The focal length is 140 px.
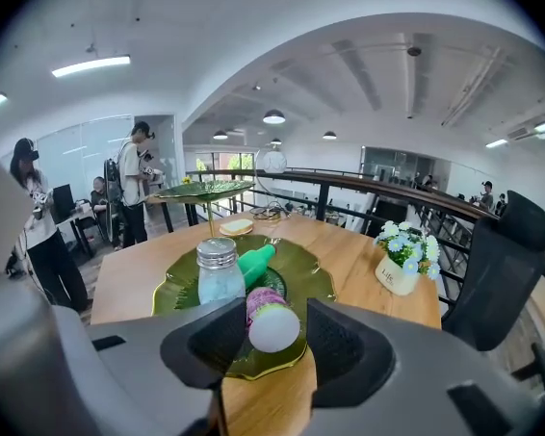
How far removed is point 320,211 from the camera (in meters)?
1.079

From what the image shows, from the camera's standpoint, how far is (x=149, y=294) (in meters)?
0.290

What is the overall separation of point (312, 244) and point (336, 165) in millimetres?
5642

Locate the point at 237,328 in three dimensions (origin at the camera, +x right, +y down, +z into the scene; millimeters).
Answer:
(-23, 72, 79)

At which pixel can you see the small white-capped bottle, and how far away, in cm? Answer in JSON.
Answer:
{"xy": [272, 320], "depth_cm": 8.4}

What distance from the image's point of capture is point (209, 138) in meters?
4.704

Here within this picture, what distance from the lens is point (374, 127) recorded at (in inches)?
158.62

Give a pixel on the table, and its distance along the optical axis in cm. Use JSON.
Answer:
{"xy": [362, 263], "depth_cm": 43.6}

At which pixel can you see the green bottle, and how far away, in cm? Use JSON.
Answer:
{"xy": [255, 265], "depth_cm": 17.4}

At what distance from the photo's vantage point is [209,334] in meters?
0.056

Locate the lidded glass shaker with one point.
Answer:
[219, 270]

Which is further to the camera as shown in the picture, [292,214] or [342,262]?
[292,214]

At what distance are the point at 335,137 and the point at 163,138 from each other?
5.404 m

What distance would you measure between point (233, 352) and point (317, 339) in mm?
55

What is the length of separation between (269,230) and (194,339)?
0.615 m

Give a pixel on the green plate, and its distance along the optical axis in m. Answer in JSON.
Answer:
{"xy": [311, 270], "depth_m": 0.173}

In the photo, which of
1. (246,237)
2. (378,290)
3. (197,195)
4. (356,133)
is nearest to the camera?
(197,195)

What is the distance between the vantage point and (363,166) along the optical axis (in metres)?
4.834

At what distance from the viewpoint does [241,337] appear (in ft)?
0.269

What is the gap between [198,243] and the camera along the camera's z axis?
1.809 feet

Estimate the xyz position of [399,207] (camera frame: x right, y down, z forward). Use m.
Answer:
(3.737, -0.375, 3.534)

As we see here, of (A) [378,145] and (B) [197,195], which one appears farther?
(A) [378,145]
